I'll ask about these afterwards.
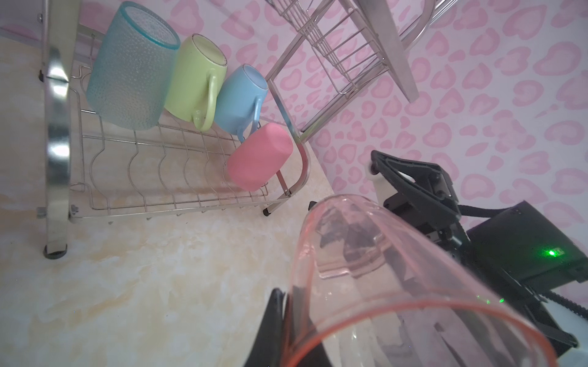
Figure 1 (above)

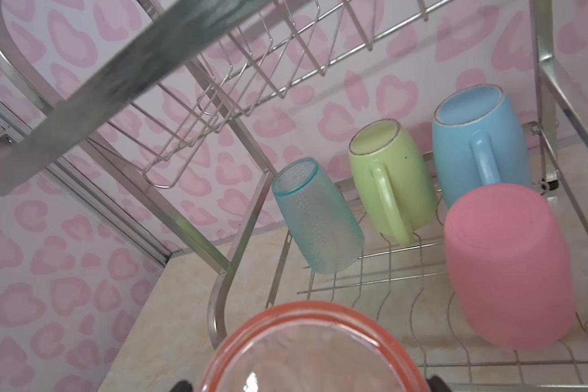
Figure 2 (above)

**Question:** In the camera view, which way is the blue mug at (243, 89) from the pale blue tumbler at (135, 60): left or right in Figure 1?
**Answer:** right

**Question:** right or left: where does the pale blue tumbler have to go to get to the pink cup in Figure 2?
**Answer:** right

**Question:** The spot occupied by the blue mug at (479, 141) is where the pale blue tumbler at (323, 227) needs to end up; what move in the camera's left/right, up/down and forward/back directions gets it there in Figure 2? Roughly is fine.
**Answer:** 13 cm right, 7 cm up and 8 cm back

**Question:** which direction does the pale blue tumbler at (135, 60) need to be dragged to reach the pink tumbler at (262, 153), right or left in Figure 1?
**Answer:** right

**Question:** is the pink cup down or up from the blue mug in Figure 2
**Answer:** down

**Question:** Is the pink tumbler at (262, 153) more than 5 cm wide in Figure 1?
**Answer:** yes

